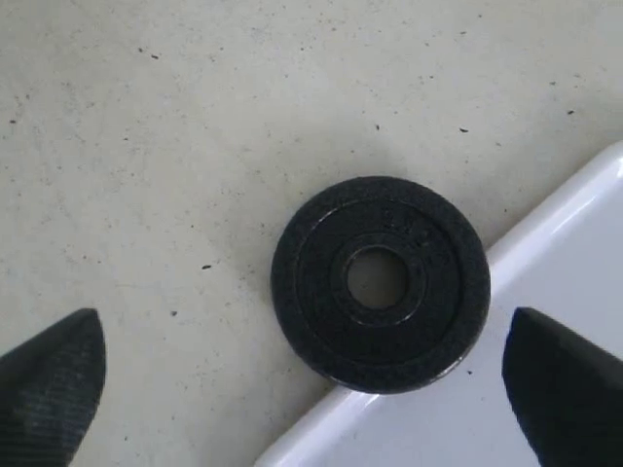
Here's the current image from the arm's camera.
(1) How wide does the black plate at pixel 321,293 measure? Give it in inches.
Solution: 3.6 inches.
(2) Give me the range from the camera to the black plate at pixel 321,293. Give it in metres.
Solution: 0.204 metres.
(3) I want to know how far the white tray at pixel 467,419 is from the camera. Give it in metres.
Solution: 0.212 metres.
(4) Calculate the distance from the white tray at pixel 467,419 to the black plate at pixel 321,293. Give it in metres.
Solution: 0.086 metres.
